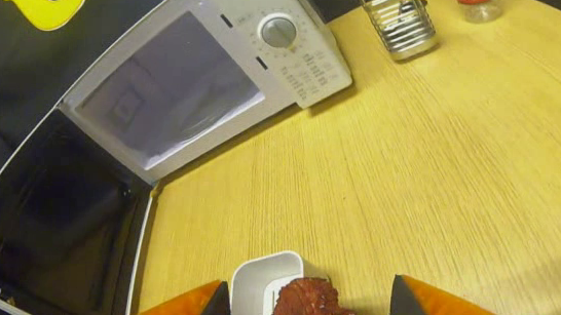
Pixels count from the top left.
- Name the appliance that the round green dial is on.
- The round dial is grey, not green, and it is on the microwave.
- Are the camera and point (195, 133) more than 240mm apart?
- yep
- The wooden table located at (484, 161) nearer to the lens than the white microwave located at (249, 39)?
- yep
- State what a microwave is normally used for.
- A microwave is normally used for heating or cooking food.
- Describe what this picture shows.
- A gripper with orange-tipped fingers is over a light wooden surface, close to a dark reddish-brown lumpy object and a small white container, with a white microwave and a metal holder farther back.
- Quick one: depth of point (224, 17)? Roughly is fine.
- Somewhere near 370mm.
